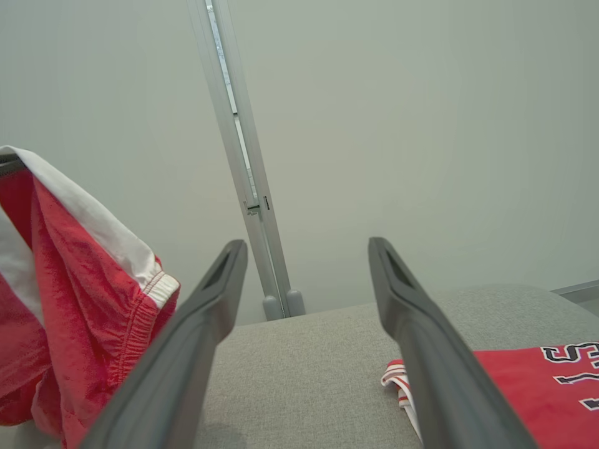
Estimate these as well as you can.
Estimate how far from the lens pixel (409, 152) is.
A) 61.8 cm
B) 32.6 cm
A)
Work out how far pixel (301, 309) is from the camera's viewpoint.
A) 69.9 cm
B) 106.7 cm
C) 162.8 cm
A)
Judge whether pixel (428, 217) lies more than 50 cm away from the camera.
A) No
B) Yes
B)
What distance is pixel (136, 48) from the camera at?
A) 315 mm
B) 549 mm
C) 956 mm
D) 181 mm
B)
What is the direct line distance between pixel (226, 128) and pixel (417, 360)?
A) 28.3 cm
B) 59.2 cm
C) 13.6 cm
B)
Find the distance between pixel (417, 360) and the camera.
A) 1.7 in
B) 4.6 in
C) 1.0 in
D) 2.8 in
D)
